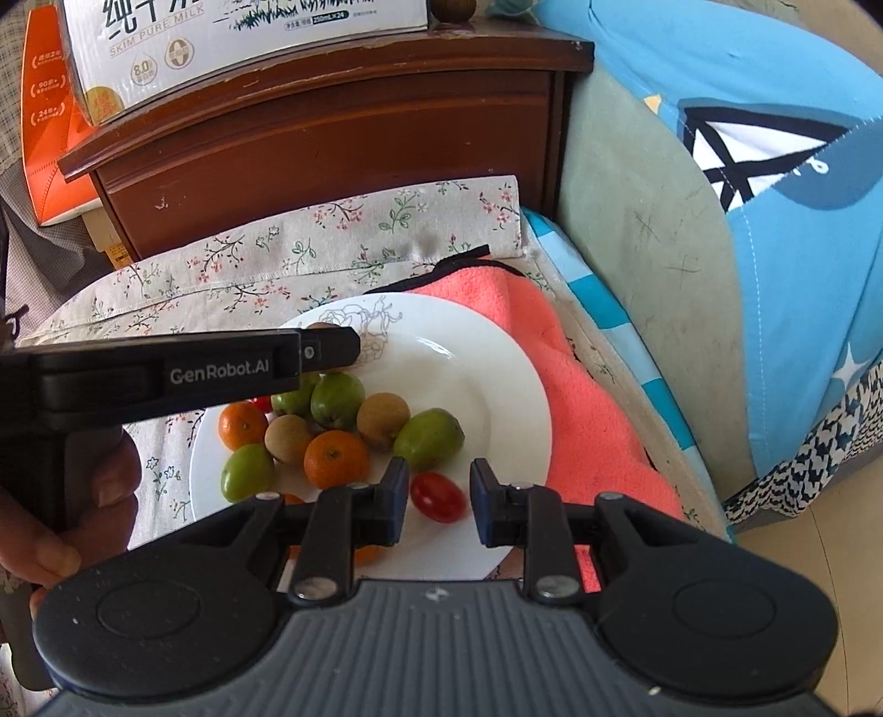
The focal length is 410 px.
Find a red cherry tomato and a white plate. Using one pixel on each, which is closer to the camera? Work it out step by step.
Red cherry tomato: pixel (438, 496), depth: about 16.7 cm
White plate: pixel (496, 386), depth: about 21.7 cm
Depths: 16.7 < 21.7
Answer: red cherry tomato
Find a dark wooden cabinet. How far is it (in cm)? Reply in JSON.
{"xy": [342, 144], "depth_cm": 30.3}
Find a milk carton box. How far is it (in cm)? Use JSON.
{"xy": [238, 43], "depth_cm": 24.2}
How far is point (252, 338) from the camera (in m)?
0.106
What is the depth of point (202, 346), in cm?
9.2
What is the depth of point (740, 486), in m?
0.209
